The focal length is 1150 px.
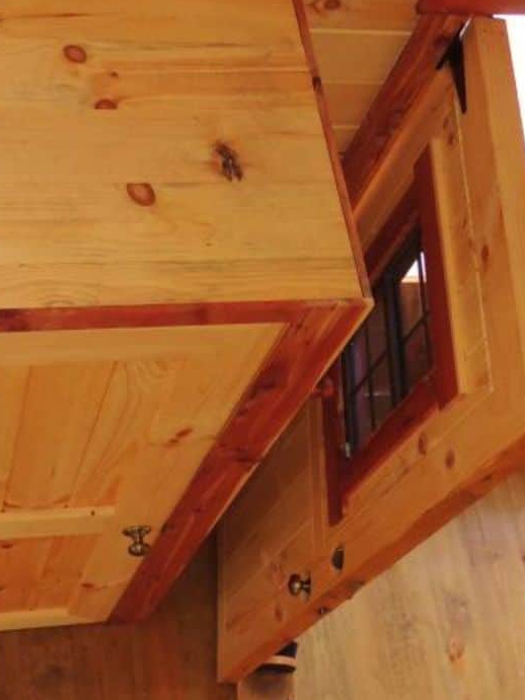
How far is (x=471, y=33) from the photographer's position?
192cm

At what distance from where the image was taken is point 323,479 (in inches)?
93.0

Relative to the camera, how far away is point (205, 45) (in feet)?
5.86

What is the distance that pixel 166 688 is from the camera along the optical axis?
2857 millimetres

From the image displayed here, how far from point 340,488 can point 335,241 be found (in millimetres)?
738

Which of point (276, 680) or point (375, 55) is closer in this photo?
point (375, 55)

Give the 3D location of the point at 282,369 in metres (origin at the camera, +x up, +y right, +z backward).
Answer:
(-0.03, 0.03, -1.79)

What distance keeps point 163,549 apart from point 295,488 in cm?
33

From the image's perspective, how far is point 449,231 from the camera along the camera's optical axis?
193 centimetres

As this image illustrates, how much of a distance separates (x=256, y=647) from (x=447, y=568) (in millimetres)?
892

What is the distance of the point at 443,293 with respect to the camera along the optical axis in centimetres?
189

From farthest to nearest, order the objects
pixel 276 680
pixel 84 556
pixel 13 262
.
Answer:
pixel 276 680 → pixel 84 556 → pixel 13 262

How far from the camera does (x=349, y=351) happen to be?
8.51 ft

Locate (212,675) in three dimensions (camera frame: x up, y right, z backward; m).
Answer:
(-0.83, -0.13, -2.92)

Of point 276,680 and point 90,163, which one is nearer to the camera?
point 90,163

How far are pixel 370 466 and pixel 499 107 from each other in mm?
688

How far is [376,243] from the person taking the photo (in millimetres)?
2366

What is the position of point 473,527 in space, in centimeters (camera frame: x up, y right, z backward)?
(-52, 62, -344)

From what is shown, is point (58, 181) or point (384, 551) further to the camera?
point (384, 551)

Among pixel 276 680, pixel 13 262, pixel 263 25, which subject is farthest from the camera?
pixel 276 680

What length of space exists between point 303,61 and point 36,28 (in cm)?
42

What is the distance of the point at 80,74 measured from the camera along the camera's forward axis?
1.69 metres

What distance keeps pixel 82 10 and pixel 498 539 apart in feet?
7.32
